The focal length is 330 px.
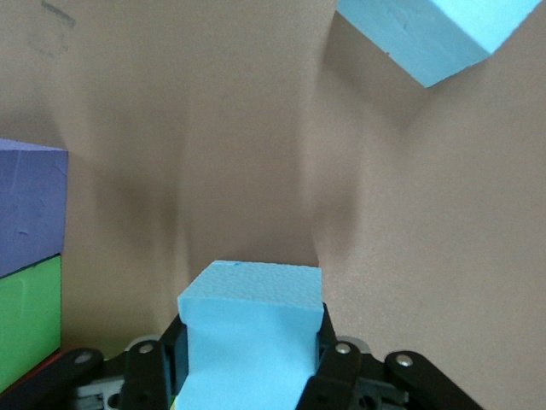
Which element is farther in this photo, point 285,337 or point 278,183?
point 278,183

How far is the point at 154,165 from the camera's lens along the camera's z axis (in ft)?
0.597

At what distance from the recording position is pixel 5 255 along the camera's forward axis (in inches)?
6.05

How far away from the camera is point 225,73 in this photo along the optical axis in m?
0.172

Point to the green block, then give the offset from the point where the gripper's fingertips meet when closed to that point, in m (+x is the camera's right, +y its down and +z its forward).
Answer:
[26, 320], offset (-0.122, -0.003, 0.010)

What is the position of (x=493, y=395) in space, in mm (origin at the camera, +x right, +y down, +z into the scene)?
(127, 109, 191)

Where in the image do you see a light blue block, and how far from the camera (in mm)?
[252,300], 130 mm

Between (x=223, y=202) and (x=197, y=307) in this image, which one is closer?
(x=197, y=307)

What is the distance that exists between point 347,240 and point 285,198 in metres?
0.041

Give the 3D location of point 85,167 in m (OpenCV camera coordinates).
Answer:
(-0.107, -0.023, 0.185)

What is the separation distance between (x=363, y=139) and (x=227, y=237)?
91 mm

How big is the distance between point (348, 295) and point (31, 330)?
0.176m

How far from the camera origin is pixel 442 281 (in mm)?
182

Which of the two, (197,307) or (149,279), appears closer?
(197,307)

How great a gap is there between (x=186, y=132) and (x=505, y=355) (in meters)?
0.218

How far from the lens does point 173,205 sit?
7.28 inches

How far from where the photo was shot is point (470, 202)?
17.5 cm

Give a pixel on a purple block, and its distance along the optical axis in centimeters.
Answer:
[30, 205], 16.4 centimeters

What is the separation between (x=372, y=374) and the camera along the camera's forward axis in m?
0.107

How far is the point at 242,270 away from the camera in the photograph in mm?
167
